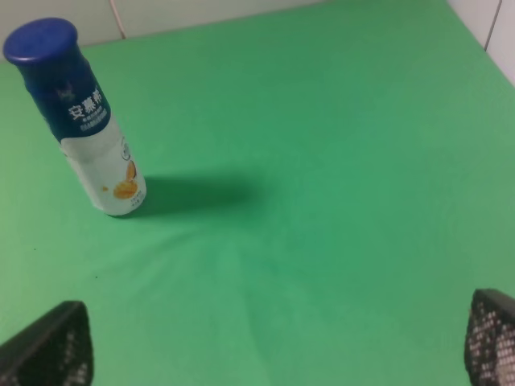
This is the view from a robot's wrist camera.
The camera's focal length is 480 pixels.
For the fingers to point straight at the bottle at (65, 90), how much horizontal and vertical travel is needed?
left: 5.2 inches, then up: 0.6 inches
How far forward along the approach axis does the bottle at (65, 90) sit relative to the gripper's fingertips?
9.2 inches
